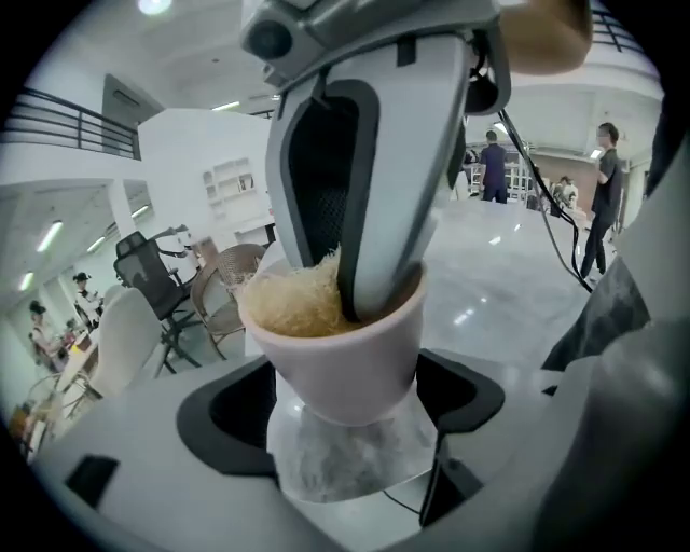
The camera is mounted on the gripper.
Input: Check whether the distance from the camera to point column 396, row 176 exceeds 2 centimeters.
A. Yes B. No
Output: A
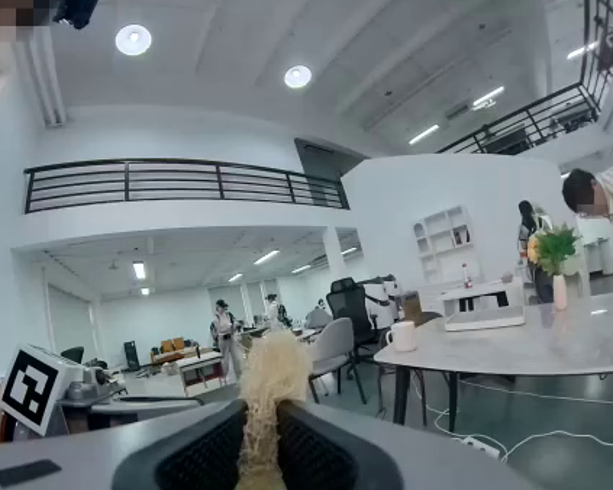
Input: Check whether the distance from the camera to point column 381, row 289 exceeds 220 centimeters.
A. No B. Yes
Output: B
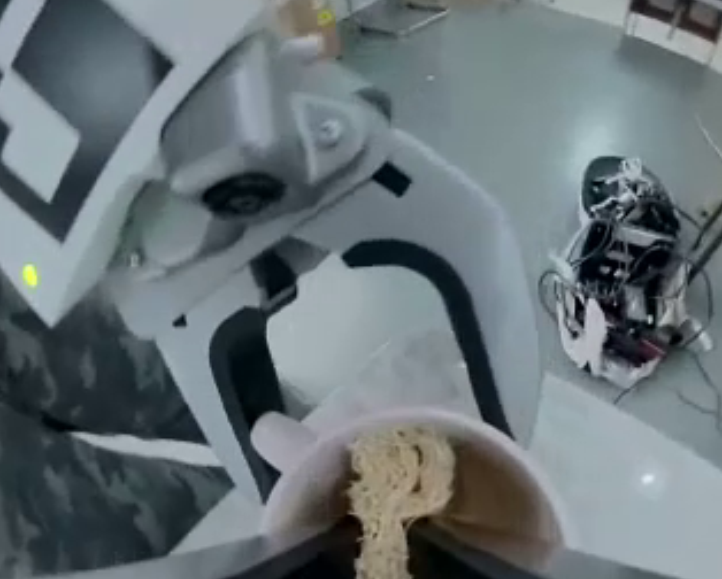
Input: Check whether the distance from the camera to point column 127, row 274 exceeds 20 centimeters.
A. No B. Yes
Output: A
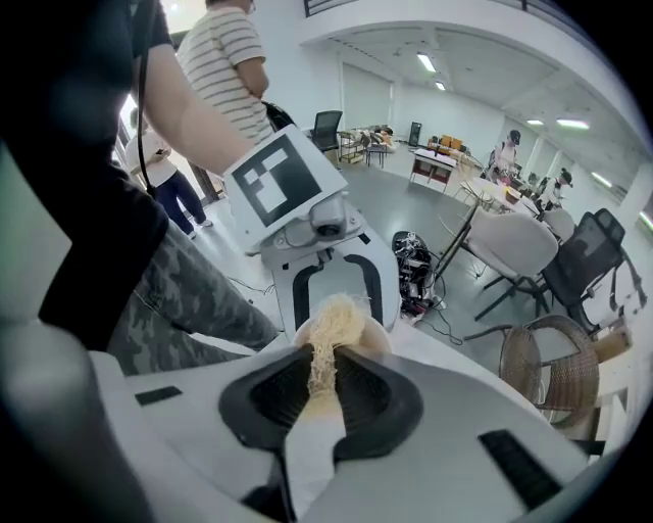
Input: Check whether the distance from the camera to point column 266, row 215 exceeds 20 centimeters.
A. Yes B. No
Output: B
